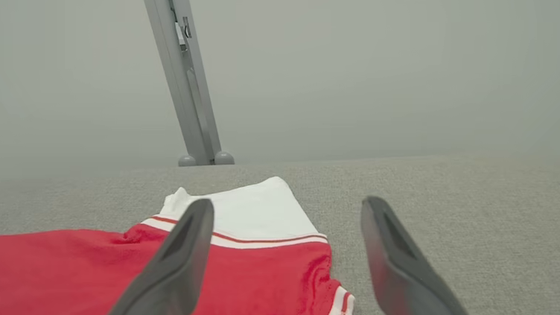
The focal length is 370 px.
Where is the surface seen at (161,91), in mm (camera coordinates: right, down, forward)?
(-225, -123, 706)

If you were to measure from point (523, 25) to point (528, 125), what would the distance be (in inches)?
6.97

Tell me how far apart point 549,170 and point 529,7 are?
1.045 ft

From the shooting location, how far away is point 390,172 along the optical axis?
399 millimetres

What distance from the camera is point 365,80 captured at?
65.3cm

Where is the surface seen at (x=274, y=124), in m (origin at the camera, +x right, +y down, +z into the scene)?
(-0.011, -0.063, 0.720)

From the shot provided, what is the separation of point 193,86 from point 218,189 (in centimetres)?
36.7

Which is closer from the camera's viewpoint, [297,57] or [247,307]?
[247,307]

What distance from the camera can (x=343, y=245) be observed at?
0.29 metres

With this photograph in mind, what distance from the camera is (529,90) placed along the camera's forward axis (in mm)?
621

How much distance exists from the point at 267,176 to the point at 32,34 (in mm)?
569

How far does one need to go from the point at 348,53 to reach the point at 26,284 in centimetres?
54.8

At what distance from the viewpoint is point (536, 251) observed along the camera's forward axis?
272 millimetres

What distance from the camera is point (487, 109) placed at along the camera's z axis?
64.7cm

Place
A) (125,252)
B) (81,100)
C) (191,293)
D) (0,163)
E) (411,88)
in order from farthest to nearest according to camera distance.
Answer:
(0,163), (81,100), (411,88), (125,252), (191,293)

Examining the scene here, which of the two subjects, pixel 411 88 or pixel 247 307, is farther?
pixel 411 88

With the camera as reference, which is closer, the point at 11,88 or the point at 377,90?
the point at 377,90

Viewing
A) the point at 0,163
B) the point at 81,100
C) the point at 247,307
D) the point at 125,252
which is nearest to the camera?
the point at 247,307

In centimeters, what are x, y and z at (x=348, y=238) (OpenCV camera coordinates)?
(5.6, 6.7, 29.9)

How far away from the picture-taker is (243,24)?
0.64 m

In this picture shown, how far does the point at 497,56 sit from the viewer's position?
60.3 cm

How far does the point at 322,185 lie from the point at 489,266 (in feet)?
0.56

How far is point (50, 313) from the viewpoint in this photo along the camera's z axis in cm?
24.9
